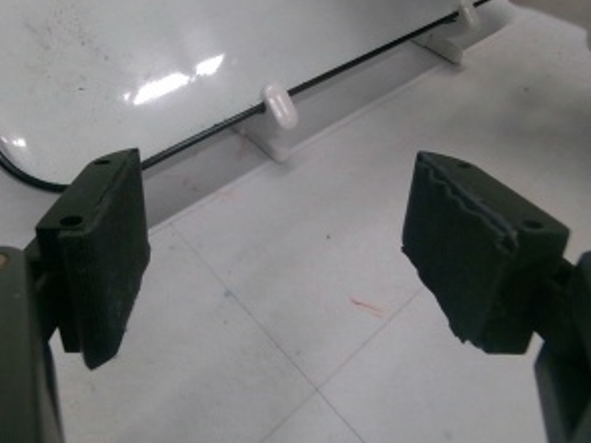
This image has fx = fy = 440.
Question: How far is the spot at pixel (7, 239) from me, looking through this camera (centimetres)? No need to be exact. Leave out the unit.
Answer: 17

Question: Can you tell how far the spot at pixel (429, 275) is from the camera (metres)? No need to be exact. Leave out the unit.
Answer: 0.10

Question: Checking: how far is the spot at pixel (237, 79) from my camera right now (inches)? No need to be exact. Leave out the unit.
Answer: 8

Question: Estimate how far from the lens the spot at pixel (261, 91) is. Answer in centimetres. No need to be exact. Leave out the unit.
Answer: 20

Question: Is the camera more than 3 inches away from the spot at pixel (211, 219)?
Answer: Yes

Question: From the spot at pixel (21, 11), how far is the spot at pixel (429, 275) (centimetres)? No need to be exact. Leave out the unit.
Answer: 16

